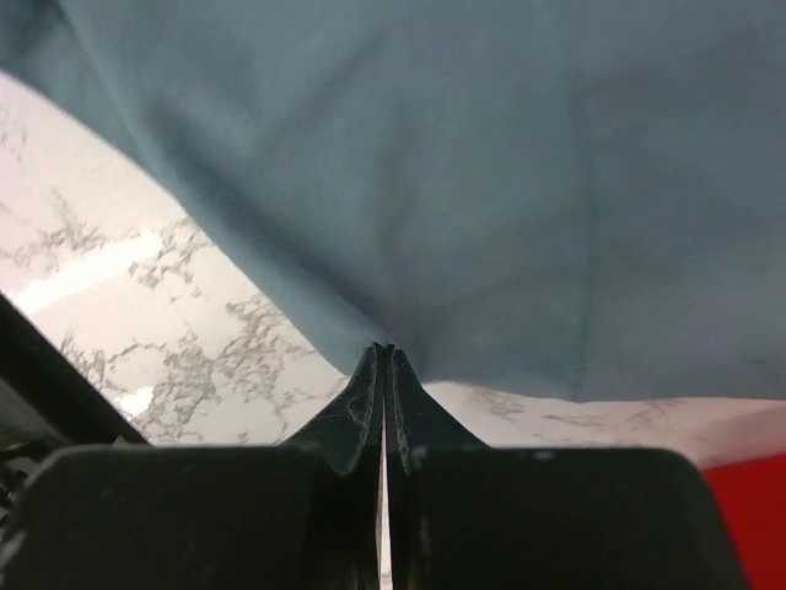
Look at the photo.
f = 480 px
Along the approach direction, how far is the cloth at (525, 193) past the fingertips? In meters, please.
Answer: 0.039 m.
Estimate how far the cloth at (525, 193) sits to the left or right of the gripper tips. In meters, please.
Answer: Right 0.044 m.
